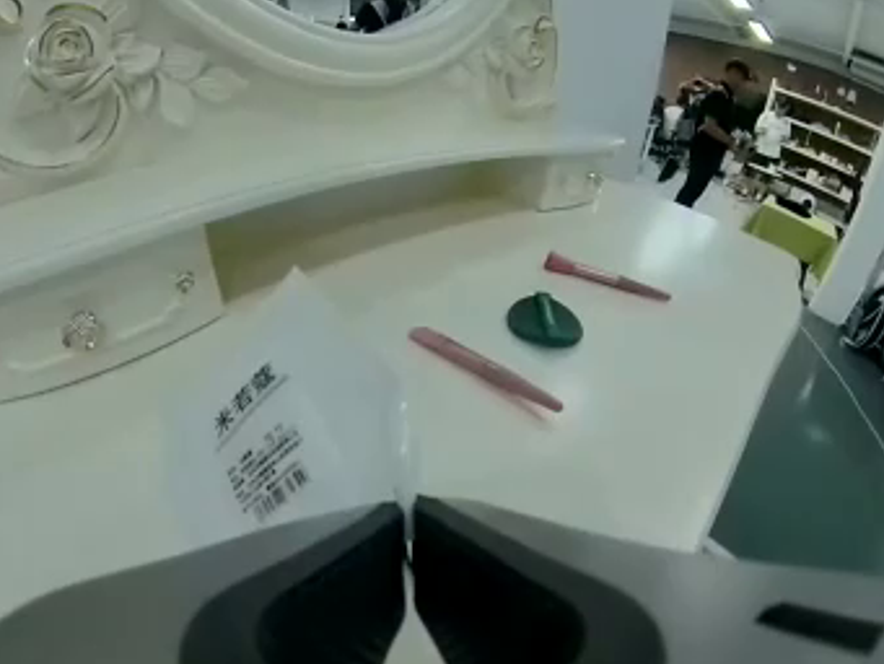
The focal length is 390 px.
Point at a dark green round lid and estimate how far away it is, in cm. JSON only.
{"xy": [543, 325], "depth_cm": 26.0}
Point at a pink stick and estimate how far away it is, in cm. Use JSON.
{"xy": [483, 372], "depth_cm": 23.5}
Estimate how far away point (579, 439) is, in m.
0.197
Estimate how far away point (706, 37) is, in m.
4.031
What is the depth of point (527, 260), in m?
0.362
